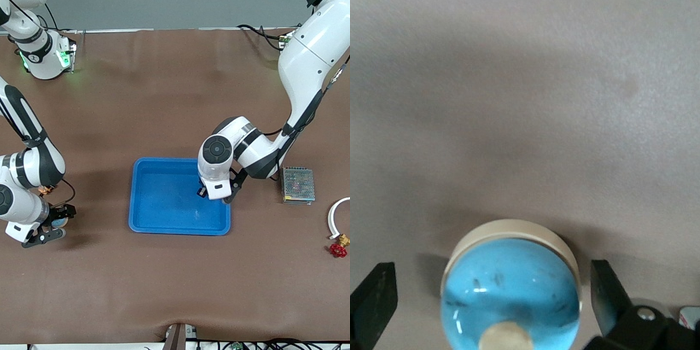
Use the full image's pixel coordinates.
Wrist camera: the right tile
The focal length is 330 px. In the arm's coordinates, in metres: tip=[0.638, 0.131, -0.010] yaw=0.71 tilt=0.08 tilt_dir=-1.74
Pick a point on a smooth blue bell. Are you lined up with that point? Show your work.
Smooth blue bell: pixel (509, 286)
Going straight down, the gripper lands at: (493, 267)
Error right in the image ≈ 0.011 m
Error up in the image ≈ 0.014 m, after correcting for the viewing angle (in raw pixels, the point is below the landing spot)
Image right, in the arm's axes = (cos(yaw), sin(yaw)) = (cos(0.71), sin(0.71)) = (0.758, 0.652)
Image up, in the arm's axes = (-sin(yaw), cos(yaw)) = (-0.652, 0.758)
Move = error right * image right + error up * image up = 0.011 * (0.758, 0.652) + 0.014 * (-0.652, 0.758) = (-0.001, 0.018) m
Goal = tip + move = (0.638, 0.131) + (-0.001, 0.018) = (0.637, 0.149) m
Distance to move = sqrt((-0.001)^2 + 0.018^2) = 0.018 m
Lined up (within 0.02 m)? 0.018 < 0.02, so yes
